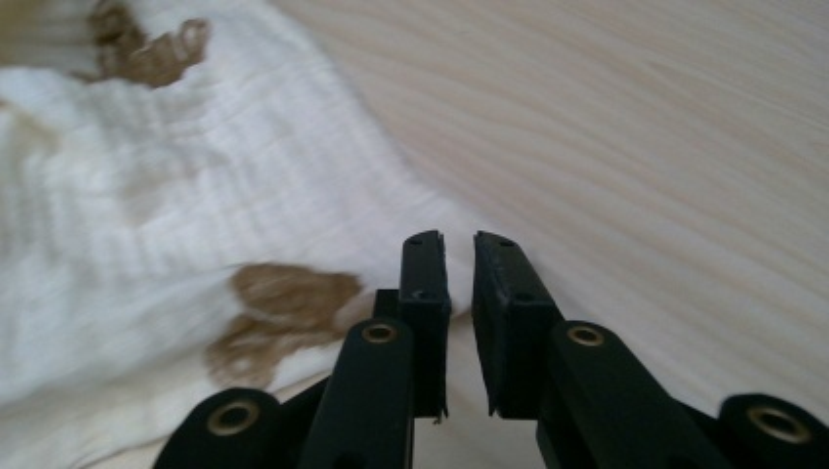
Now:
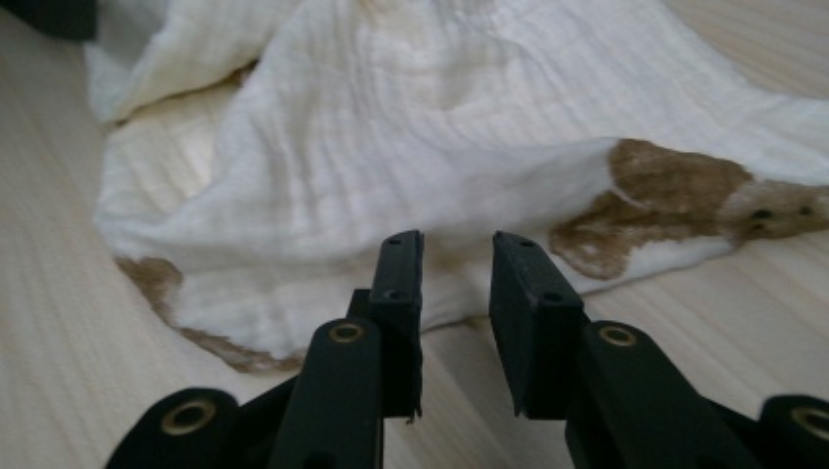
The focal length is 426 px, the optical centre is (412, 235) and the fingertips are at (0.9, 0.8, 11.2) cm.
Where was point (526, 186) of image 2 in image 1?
[144, 326]
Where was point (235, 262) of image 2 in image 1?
out of view
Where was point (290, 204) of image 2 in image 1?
out of view
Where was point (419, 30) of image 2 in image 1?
[91, 155]
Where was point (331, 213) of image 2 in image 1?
out of view
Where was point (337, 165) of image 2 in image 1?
out of view
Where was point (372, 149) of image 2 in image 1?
[11, 295]
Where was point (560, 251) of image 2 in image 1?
[216, 367]
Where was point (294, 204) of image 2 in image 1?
out of view
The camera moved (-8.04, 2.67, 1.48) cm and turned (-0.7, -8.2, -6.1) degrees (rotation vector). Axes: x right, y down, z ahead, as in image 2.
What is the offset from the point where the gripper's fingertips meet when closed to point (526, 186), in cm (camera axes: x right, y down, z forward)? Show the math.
Match in image 1: (144, 326)
Lens distortion: small
With the camera's turn undone = (144, 326) rotated by (0.7, 8.2, 6.1) degrees = (216, 290)
Shift in x = 216 - 526 = -310 px
Pixels from centre = 216 - 412 = -196 px
Depth = (focal length · move right - pixels from centre · move ahead) / shift = (426 · (-8.04) - (-196) · 1.48) / (-310) = (-3425.04 - (-290.08)) / (-310) = -3134.96 / (-310) = 10.1 cm
Right of the camera = (x - centre x) · depth / focal length = (526 - 412) · 10.1 / 426 = 2.7 cm
Down from the camera = (y - centre y) · depth / focal length = (186 - 235) · 10.1 / 426 = -1.2 cm
Offset = (right, down, depth) - fingertips = (2.7, -1.2, 10.1) - (0.9, 0.8, 11.2) = (1.8, -2.0, -1.1) cm
Would the fingertips close on that exact spot? no
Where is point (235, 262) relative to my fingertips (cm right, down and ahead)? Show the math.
Match in image 1: out of view, so can't triangulate
Estimated depth ≈ 10.5 cm
Right of the camera = (x - centre x) · depth / focal length = (235 - 412) · 10.5 / 426 = -4.4 cm
Down from the camera = (y - centre y) · depth / focal length = (262 - 235) · 10.5 / 426 = 0.7 cm
Offset = (right, down, depth) - fingertips = (-4.4, 0.7, 10.5) - (0.9, 0.8, 11.2) = (-5.3, -0.1, -0.7) cm
Would the fingertips close on that exact spot? no
